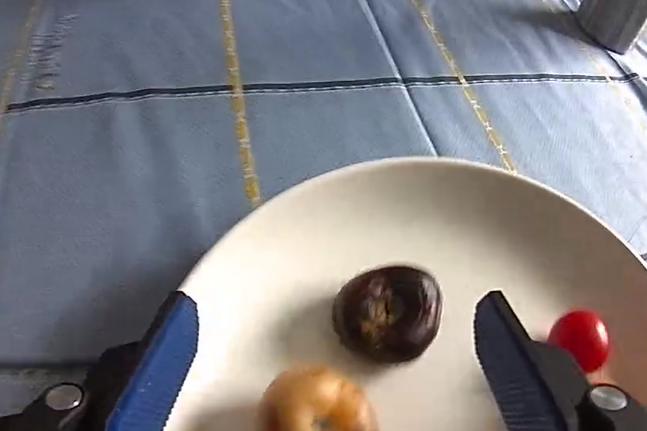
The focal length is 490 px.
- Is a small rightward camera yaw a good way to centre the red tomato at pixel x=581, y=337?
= yes
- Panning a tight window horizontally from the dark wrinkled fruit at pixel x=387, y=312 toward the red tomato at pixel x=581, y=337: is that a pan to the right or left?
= right
